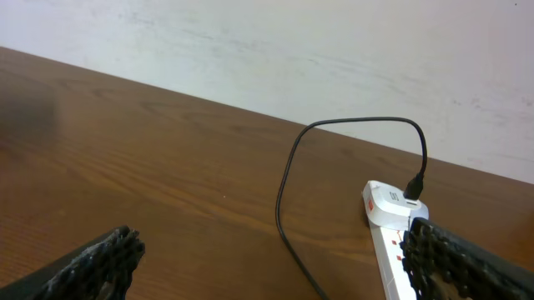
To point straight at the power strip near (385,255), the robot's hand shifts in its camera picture down.
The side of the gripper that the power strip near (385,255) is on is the right.
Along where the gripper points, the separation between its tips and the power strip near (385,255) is 6.2 inches.
